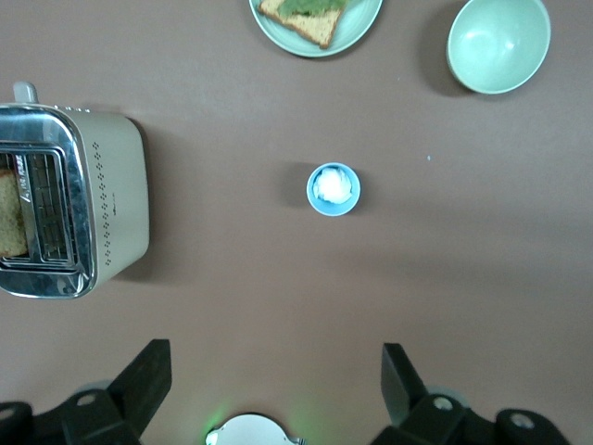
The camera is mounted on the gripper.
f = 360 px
**Question:** need distance pixel [409, 123] to pixel [436, 162]
A) 28 millimetres
B) 17 millimetres
C) 47 millimetres
D) 78 millimetres
**Answer:** D

**Question:** Find the distance between pixel [436, 162] and the camera.
A) 288 millimetres
B) 143 millimetres
C) 1179 millimetres
D) 583 millimetres
**Answer:** D

**Question:** I'd like the distance from the camera to pixel [21, 395].
A) 1416 millimetres
B) 379 millimetres
C) 732 millimetres
D) 2738 millimetres
**Answer:** C

**Question:** Estimate the real-world distance between pixel [463, 69] and pixel [53, 25].
A) 642 millimetres
B) 409 millimetres
C) 167 millimetres
D) 261 millimetres
**Answer:** A

**Question:** How far does pixel [21, 395] sit from pixel [458, 103]?
A) 462 millimetres
B) 214 millimetres
C) 996 millimetres
**Answer:** C

**Question:** What depth would a depth sensor at the camera report for pixel [129, 69]?
A) 357 millimetres
B) 574 millimetres
**Answer:** B

**Question:** For this image, is pixel [458, 103] less than 700 millimetres away from the camera?
A) No
B) Yes
**Answer:** B

